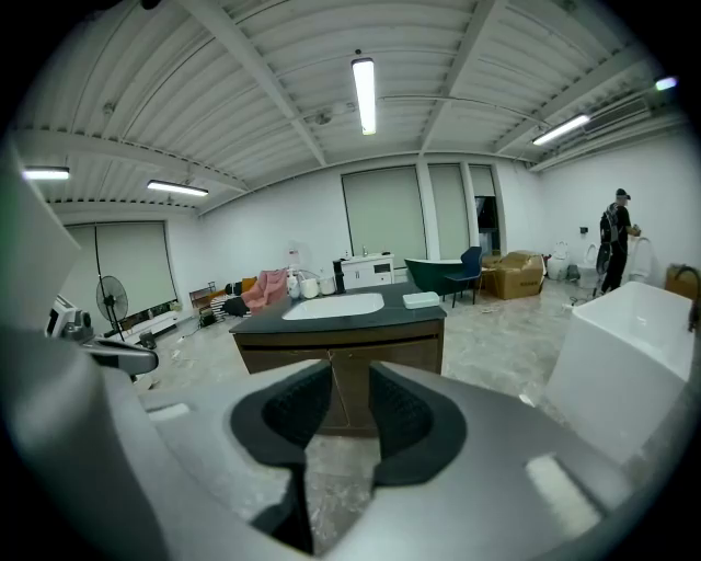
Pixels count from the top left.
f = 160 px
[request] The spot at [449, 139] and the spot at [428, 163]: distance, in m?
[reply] approx. 0.67 meters
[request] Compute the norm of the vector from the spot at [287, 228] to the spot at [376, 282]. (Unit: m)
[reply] approx. 2.22 meters
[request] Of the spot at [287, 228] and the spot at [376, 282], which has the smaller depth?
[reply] the spot at [376, 282]
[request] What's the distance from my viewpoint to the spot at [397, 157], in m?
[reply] approx. 2.95 meters
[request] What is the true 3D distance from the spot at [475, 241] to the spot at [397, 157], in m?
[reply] approx. 2.46 meters
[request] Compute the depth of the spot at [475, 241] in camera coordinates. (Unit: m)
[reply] approx. 3.03 meters
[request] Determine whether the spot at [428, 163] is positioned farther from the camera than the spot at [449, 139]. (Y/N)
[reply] Y
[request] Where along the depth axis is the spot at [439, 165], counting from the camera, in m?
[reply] approx. 2.93 meters
